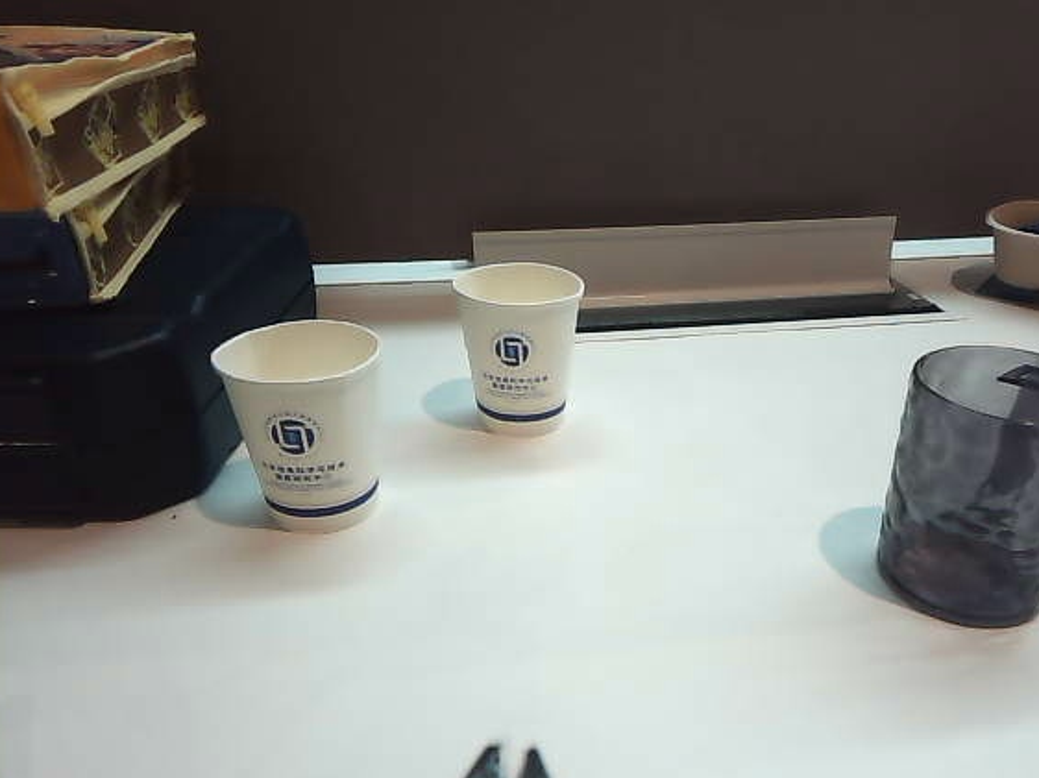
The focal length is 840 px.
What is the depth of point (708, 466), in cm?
47.1
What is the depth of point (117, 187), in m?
0.45
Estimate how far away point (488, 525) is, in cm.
41.7
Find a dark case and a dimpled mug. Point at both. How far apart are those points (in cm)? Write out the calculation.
Dark case: pixel (113, 352), depth ≈ 38.4 cm
Dimpled mug: pixel (995, 486), depth ≈ 32.6 cm
Offset in the image plane ≈ 37.8 cm
Depth offset = 38.4 - 32.6 = 5.8 cm
Total distance = sqrt(offset in the image plane^2 + depth offset^2) = sqrt(37.8^2 + 5.8^2) = 38.2 cm
